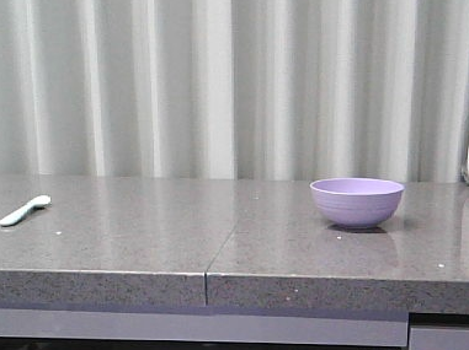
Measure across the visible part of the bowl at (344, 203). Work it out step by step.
Actual size ≈ 11.4 cm
Opposite edges: (315, 203), (398, 203)
Size in pixels = 398 - 315 = 83 px
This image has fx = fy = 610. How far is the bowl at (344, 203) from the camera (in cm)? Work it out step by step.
Depth = focal length × actual size / size in pixels = 610 × 11.4 / 83 = 83.8 cm
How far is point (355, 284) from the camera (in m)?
0.668
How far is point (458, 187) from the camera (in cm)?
121.0
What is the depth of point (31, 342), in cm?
73.0
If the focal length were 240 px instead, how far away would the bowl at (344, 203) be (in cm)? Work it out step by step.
Depth = focal length × actual size / size in pixels = 240 × 11.4 / 83 = 33.0 cm
